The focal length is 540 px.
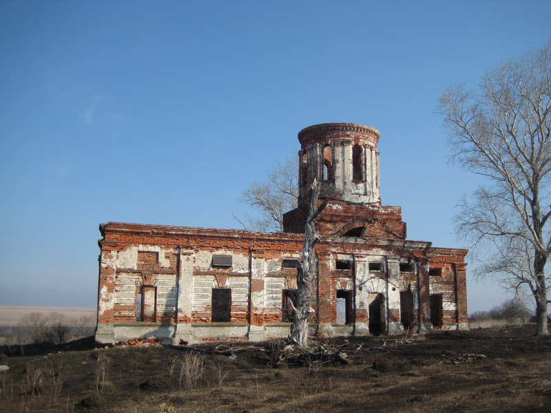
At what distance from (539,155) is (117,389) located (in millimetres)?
18096

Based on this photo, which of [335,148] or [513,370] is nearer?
[513,370]

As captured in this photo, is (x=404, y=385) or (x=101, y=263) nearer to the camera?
(x=404, y=385)

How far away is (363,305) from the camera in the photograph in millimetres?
22484

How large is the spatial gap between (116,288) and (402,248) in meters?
11.9

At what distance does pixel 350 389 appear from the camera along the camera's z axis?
11.5m

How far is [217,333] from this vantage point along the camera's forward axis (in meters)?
20.2

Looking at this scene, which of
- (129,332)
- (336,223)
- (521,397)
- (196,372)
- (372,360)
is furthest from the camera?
(336,223)

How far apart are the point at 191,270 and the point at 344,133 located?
921cm

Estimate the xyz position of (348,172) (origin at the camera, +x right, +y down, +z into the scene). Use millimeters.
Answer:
(3171, -1488, 23750)

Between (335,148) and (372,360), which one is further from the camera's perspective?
(335,148)

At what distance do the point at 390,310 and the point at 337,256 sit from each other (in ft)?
10.7

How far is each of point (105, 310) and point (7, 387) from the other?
7187 mm

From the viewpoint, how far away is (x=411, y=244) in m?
23.6

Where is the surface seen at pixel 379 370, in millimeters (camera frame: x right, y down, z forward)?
(2622, 4128, 13680)

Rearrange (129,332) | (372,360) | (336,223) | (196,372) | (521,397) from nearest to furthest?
(521,397)
(196,372)
(372,360)
(129,332)
(336,223)

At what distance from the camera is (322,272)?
22.0 meters

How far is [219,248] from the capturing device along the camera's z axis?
20922mm

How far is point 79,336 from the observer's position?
28438mm

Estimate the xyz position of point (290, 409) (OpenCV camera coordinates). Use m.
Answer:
(0.28, 3.67, 9.86)

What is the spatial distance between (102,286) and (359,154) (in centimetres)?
1243

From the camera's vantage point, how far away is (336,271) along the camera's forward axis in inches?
880

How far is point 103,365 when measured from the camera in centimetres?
1269
